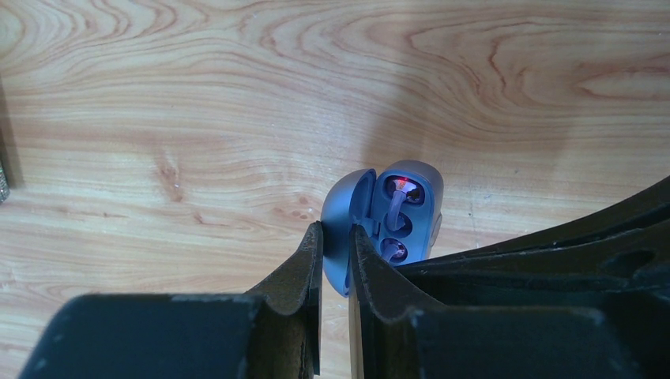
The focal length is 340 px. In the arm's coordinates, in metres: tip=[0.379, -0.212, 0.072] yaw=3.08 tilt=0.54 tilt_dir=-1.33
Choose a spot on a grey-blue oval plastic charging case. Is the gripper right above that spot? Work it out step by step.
Grey-blue oval plastic charging case: pixel (356, 203)
Spot straight below the gripper: (356, 186)
Gap right in the picture ≈ 0.009 m
Gap up in the picture ≈ 0.017 m, ignoring height (the point only appears below the landing spot because of the viewpoint)
Picture right, in the arm's axes = (cos(yaw), sin(yaw)) = (cos(3.08), sin(3.08)) = (-0.998, 0.062)
Picture up, in the arm's axes = (-sin(yaw), cos(yaw)) = (-0.062, -0.998)
Move = gap right · picture right + gap up · picture up = 0.009 · (-0.998, 0.062) + 0.017 · (-0.062, -0.998) = (-0.010, -0.016) m
New position = tip + move = (0.379, -0.212) + (-0.010, -0.016) = (0.369, -0.228) m
Length of the move = √((-0.010)² + (-0.016)²) = 0.019 m
Lined up (within 0.02 m)? 0.019 < 0.02, so yes
